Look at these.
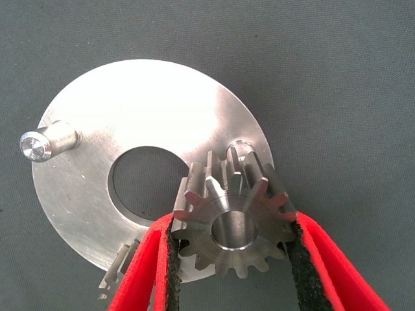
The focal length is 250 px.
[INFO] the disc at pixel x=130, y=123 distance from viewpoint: 0.13 m
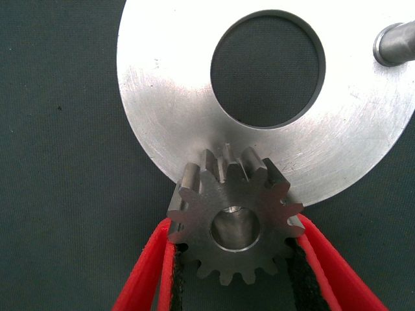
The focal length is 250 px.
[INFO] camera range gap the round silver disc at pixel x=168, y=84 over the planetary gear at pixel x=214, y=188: 0.05 m
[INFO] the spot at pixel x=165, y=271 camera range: 0.07 m
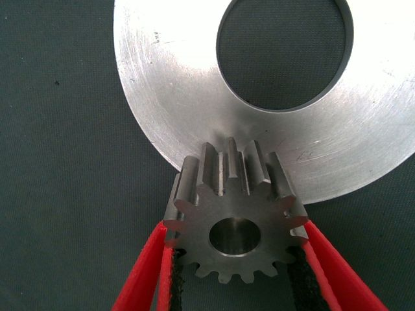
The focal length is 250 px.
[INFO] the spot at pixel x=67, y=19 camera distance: 0.11 m
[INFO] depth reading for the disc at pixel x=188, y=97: 0.11 m
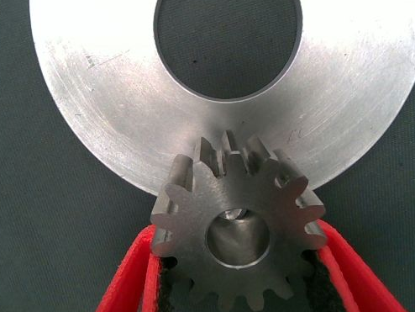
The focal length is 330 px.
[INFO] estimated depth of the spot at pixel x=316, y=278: 0.08 m
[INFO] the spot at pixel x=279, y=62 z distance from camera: 0.12 m
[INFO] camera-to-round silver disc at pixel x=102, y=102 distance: 0.12 m
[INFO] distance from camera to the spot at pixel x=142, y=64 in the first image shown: 0.12 m
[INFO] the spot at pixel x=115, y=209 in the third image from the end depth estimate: 0.14 m
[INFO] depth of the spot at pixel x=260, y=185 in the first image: 0.08 m
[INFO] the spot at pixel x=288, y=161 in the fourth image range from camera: 0.08 m
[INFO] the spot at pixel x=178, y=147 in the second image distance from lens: 0.13 m
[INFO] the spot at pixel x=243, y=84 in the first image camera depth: 0.13 m
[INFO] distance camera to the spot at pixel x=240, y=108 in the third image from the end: 0.12 m
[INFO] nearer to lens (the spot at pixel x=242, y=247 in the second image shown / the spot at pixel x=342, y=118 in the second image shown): the spot at pixel x=242, y=247 in the second image shown
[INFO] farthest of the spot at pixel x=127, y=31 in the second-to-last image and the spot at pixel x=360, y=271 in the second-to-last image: the spot at pixel x=360, y=271 in the second-to-last image
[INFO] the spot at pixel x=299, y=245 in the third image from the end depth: 0.07 m
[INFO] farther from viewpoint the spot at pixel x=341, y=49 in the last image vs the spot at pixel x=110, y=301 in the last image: the spot at pixel x=341, y=49 in the last image
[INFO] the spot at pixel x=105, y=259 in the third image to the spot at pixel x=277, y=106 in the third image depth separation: 0.04 m
